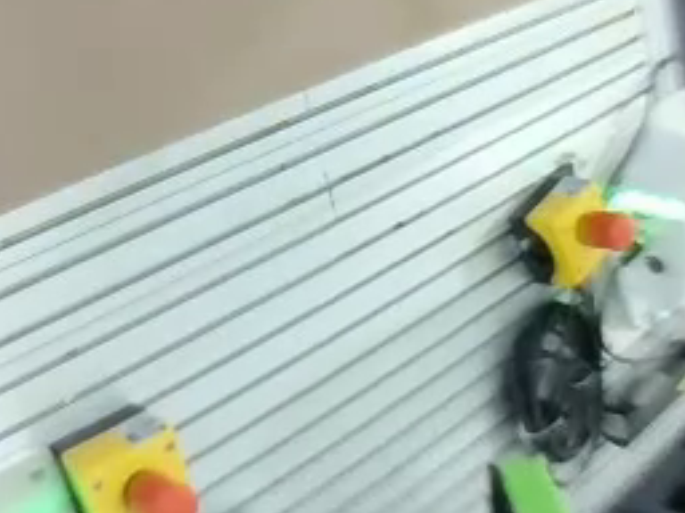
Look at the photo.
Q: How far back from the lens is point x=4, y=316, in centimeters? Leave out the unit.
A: 60.8
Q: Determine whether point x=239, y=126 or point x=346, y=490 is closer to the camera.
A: point x=239, y=126
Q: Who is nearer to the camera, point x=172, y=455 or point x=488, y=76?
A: point x=172, y=455
